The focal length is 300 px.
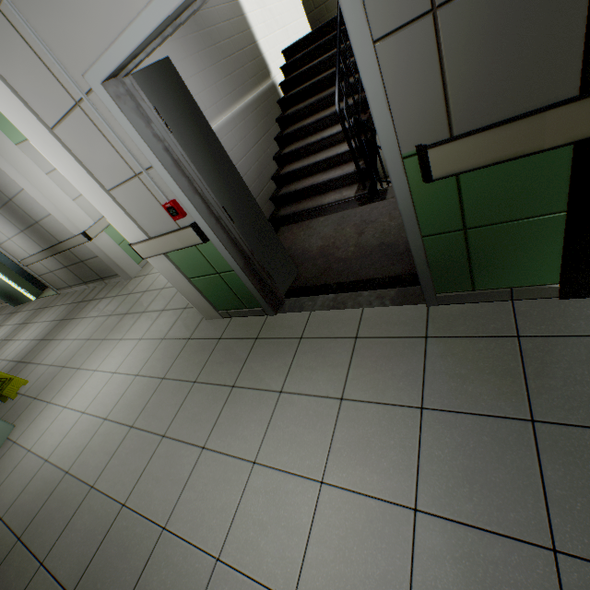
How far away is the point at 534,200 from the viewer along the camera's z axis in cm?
145

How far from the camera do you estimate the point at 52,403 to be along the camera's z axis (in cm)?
379

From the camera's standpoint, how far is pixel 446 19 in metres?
1.09

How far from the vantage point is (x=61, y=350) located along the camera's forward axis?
4.92 metres

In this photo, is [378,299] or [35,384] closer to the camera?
[378,299]

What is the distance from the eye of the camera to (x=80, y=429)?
10.2 ft

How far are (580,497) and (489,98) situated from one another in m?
1.67

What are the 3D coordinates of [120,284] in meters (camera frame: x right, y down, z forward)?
(-3.54, -0.21, 5.98)

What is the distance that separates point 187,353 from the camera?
10.4ft

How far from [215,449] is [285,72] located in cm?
565

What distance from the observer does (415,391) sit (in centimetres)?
178

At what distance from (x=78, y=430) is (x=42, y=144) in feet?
8.96

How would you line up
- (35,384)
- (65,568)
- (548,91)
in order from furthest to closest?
(35,384), (65,568), (548,91)

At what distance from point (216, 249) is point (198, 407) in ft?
4.47

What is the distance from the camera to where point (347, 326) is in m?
2.39

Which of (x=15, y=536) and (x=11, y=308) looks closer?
(x=15, y=536)

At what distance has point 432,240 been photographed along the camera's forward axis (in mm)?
1783

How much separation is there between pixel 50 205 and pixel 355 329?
18.1ft

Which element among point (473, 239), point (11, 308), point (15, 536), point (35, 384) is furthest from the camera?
point (11, 308)

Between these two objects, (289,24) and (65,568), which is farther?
(289,24)

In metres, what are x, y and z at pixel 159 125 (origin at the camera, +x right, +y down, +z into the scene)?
(-0.91, -1.13, 1.97)

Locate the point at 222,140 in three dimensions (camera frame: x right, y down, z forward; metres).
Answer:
(-0.90, -1.91, 3.66)

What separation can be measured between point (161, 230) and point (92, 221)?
12.5 feet
